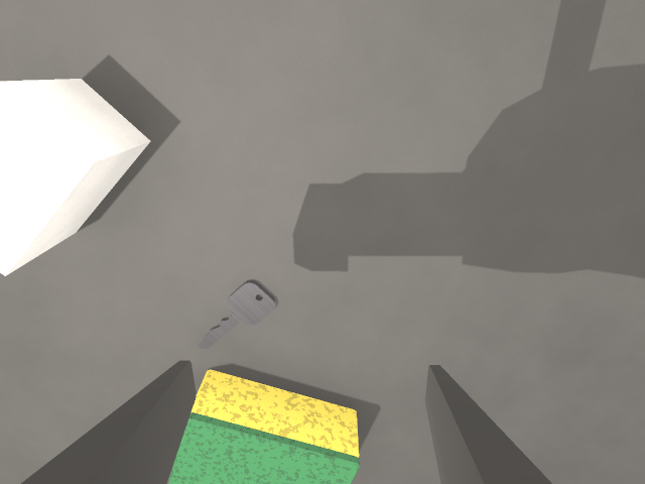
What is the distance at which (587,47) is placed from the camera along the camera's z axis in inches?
6.89

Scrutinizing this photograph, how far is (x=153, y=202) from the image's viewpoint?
208 millimetres

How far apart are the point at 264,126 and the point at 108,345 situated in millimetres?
161

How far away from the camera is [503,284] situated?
0.721 ft

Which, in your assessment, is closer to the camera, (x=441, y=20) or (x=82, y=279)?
(x=441, y=20)

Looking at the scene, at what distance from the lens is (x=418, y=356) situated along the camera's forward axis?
23.9 cm

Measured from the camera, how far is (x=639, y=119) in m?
0.185

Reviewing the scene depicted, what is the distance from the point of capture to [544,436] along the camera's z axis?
26.0 cm

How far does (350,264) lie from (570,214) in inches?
4.42

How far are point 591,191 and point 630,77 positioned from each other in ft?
0.168

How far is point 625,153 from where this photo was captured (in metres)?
0.191

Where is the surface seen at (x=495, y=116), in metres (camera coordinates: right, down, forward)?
(0.079, -0.057, 0.187)

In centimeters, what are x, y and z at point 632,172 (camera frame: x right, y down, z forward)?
(14.7, -3.3, 19.5)

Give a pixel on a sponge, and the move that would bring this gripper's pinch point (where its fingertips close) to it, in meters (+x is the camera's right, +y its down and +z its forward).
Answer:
(264,437), offset (-0.026, 0.055, 0.075)

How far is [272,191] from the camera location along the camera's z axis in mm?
204

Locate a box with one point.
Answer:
(55, 162)

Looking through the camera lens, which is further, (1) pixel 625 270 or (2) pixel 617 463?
(2) pixel 617 463

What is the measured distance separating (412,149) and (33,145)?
0.504 feet

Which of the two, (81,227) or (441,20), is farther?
(81,227)
